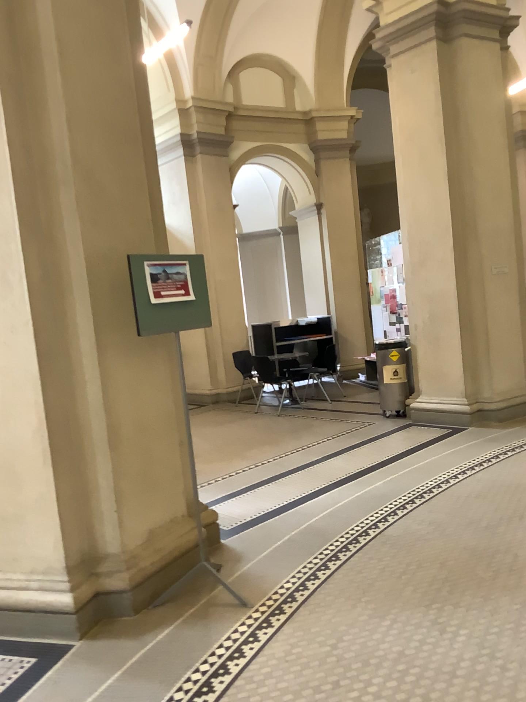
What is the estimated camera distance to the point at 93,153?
3.03 metres

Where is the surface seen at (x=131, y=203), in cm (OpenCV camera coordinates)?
(-75, -82, 327)

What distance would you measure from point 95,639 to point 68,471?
80 cm

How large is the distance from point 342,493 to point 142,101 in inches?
120

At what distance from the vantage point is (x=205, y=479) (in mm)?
4992

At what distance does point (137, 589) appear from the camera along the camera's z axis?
298 cm

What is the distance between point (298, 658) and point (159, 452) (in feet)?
4.33

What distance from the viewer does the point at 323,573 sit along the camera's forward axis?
3.16 m

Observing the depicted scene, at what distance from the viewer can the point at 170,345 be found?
335 centimetres

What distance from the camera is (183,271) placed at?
3.05 metres

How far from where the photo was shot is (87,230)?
296 cm

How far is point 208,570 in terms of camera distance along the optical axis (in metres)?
3.31

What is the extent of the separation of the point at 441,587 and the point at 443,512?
38.1 inches

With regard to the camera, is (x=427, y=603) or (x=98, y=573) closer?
(x=427, y=603)

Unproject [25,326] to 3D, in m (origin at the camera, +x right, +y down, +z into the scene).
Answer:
(-1.17, -0.11, 2.83)

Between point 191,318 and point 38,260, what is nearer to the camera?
point 38,260

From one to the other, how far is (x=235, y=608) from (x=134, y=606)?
0.53 m

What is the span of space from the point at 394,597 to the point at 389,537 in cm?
71

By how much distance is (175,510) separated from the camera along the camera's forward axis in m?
3.27

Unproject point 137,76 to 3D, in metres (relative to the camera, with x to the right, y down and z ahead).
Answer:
(-0.77, -1.64, 3.50)
